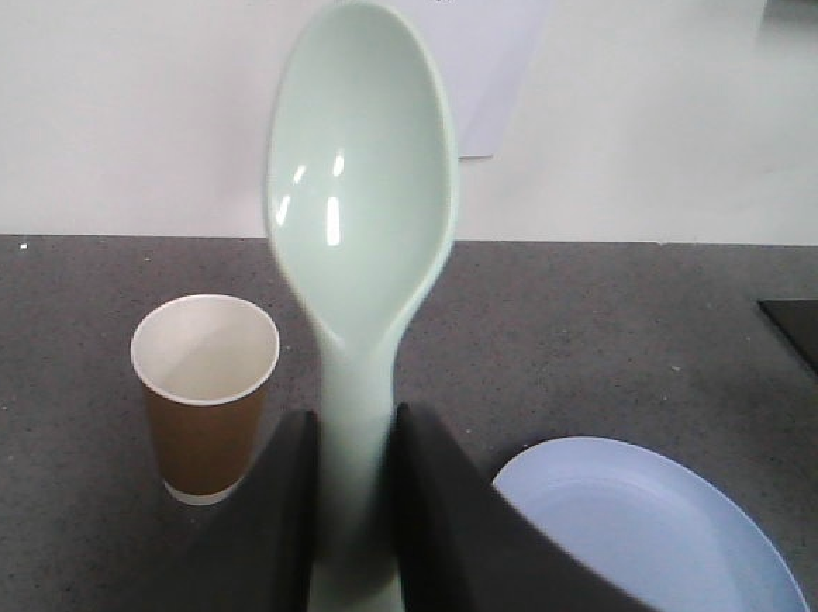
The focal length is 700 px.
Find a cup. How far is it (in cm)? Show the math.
Location: (203, 351)
Edge pixels: (166, 487), (219, 296)
Size in the image = sqrt((219 - 166)**2 + (487 - 296)**2) = 198 px
True size ~ 14.0 cm
Distance = focal length * true size / size in the image = 700 * 14.0 / 198 = 49.5 cm
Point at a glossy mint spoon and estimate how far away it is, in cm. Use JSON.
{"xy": [362, 168], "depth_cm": 13.1}
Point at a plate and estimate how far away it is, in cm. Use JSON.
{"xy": [646, 524], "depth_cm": 52.1}
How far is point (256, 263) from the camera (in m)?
0.685
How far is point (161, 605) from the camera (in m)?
0.066
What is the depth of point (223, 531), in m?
0.081
